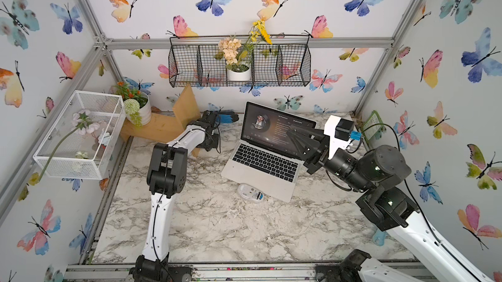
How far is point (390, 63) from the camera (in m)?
1.01
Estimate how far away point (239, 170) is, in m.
1.01
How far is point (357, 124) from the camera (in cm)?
120.6
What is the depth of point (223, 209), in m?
0.91
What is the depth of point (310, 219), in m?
0.88
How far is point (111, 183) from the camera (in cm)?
103.5
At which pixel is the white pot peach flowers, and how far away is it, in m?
(239, 58), 0.879 m
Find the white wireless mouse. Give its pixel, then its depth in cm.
(247, 191), 92.2 cm
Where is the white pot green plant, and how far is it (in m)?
(137, 107), 0.956 m
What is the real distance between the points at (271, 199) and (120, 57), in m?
0.88
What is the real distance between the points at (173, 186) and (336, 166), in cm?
40.9
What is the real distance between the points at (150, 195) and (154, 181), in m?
0.04
